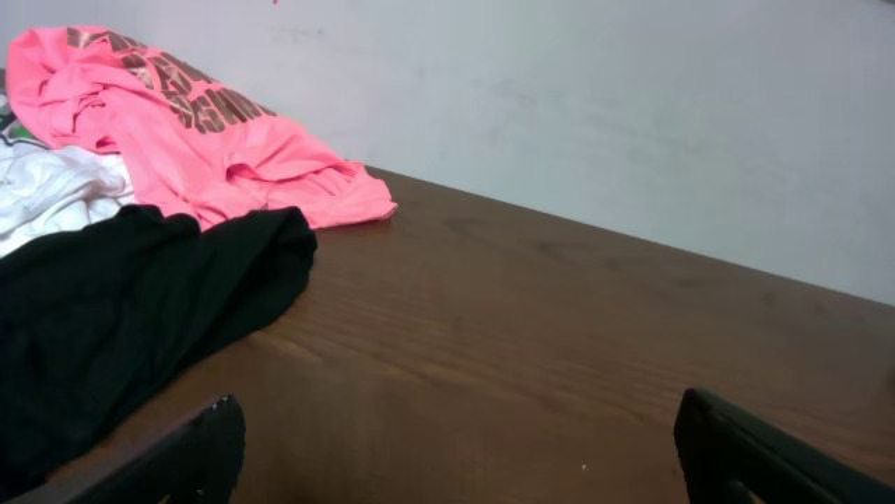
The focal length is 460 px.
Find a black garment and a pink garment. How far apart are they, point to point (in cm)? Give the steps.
Black garment: pixel (134, 293), depth ≈ 25.5 cm
Pink garment: pixel (225, 160), depth ≈ 42.6 cm
Difference across the image ≈ 11.5 cm
Depth difference = 42.6 - 25.5 = 17.1 cm
Distance = √(difference across the image² + depth difference²) = √(11.5² + 17.1²) = 20.6 cm
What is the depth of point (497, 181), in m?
0.619
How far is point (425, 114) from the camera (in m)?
0.571
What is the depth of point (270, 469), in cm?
24.3
